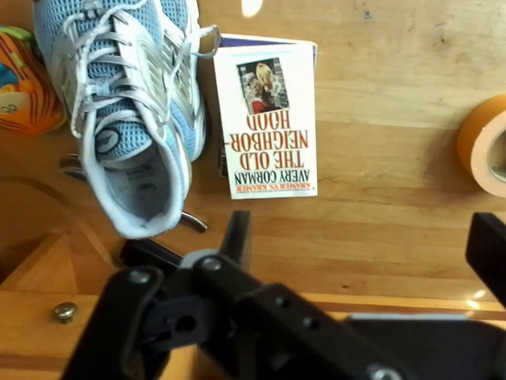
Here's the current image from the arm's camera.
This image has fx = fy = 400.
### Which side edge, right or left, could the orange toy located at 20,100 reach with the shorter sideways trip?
left

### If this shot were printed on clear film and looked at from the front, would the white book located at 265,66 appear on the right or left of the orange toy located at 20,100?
right

